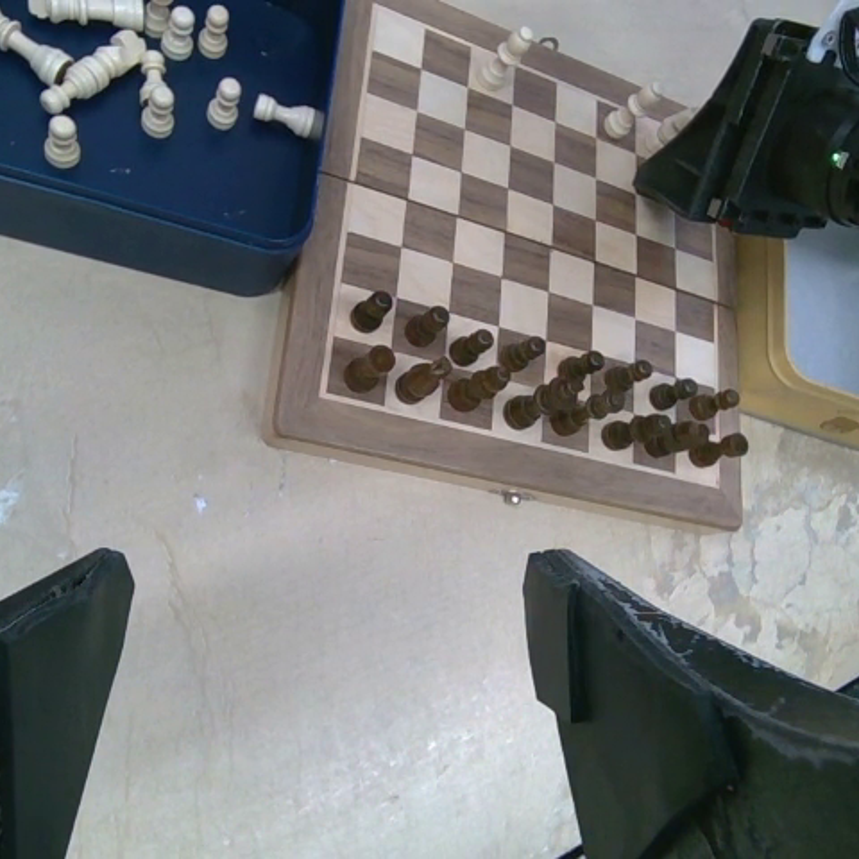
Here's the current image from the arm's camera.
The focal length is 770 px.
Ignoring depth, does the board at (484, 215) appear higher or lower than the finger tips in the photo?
higher
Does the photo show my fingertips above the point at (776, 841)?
yes
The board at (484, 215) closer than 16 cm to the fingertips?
no
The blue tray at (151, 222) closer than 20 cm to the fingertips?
no
